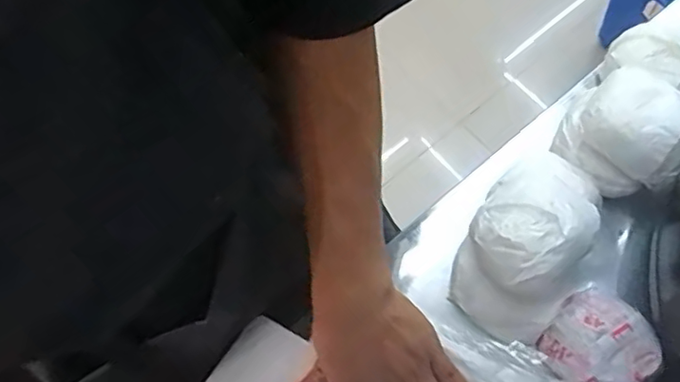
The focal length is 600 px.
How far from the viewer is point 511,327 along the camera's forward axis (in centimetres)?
44.4

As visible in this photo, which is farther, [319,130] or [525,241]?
[525,241]

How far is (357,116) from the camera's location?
14.51 inches

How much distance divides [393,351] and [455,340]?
65mm

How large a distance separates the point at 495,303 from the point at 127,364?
25.8 centimetres

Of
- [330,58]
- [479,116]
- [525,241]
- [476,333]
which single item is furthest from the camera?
[479,116]

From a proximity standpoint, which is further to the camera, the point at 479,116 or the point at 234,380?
the point at 479,116

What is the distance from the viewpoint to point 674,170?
1.467 ft

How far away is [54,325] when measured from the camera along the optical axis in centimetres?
38.0

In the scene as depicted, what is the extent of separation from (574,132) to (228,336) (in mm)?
327

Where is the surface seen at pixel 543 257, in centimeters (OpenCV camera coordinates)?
(14.5, 4.7, 40.6)

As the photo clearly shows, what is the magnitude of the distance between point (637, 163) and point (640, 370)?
0.160 meters

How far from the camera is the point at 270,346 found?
481 mm

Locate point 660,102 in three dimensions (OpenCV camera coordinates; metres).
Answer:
(0.253, -0.071, 0.438)

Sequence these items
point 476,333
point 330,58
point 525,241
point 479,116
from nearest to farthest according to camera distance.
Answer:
point 330,58
point 525,241
point 476,333
point 479,116

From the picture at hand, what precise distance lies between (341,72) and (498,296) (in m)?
0.207

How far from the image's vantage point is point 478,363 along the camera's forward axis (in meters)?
0.440

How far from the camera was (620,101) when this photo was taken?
446 mm

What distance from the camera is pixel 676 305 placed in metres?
0.430

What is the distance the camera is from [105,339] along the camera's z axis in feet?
1.319

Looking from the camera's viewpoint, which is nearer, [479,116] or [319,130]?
[319,130]

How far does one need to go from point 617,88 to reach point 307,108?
265 millimetres

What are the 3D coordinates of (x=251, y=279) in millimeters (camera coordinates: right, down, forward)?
(-62, 65, 450)
